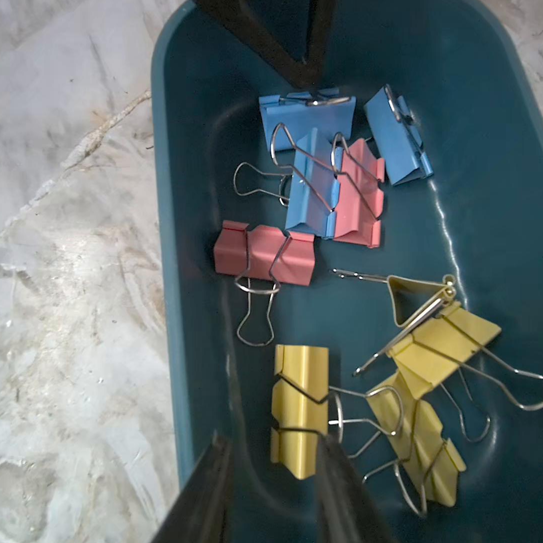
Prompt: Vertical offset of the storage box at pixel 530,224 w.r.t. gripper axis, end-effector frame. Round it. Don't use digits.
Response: three centimetres up

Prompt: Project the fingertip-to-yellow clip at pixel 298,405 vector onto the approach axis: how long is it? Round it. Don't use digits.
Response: five centimetres

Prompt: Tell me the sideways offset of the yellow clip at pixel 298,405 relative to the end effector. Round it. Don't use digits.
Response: one centimetre right

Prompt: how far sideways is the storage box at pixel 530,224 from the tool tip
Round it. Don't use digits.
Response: eleven centimetres right

